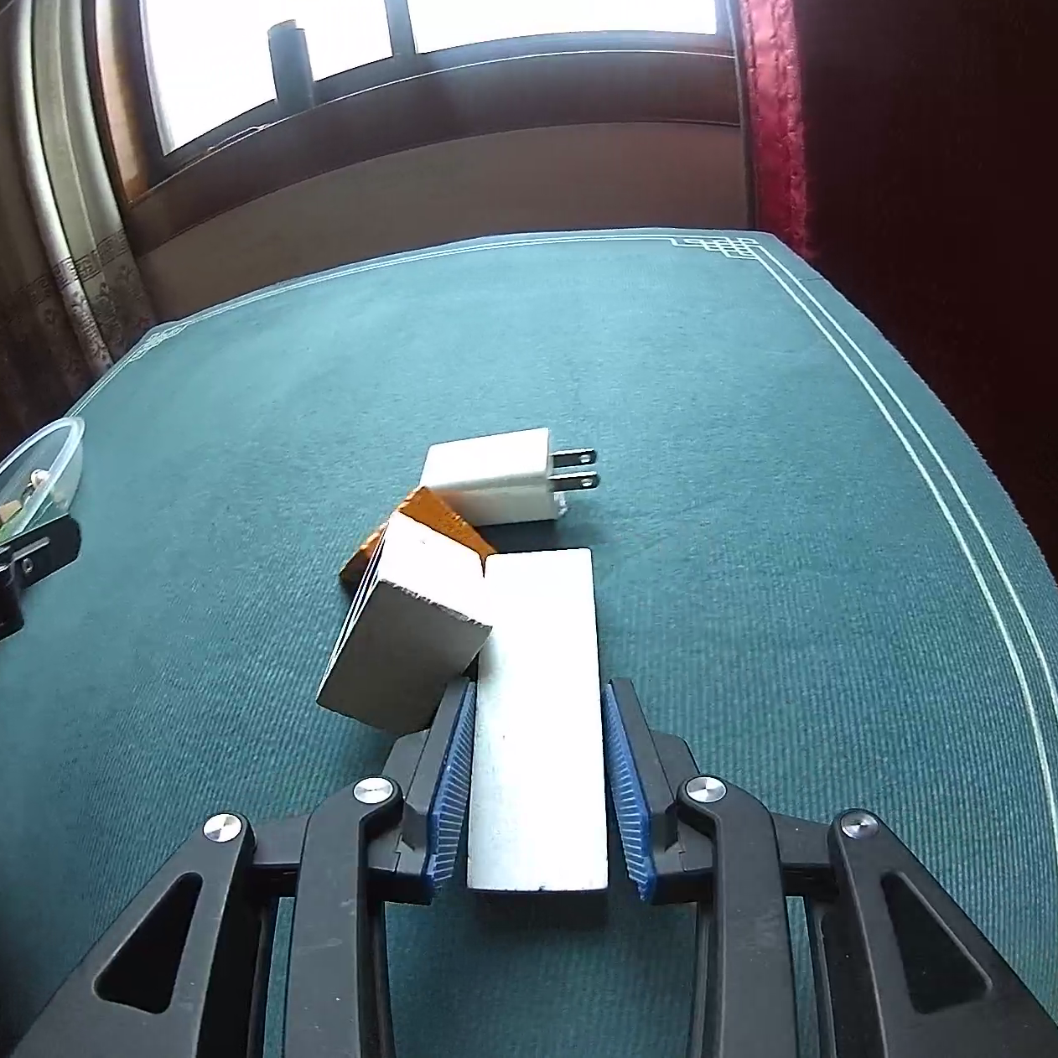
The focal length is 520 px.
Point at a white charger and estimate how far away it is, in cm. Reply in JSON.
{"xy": [500, 477], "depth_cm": 16.1}
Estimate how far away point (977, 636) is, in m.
0.123
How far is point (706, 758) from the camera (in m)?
0.117
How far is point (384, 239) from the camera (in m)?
0.632
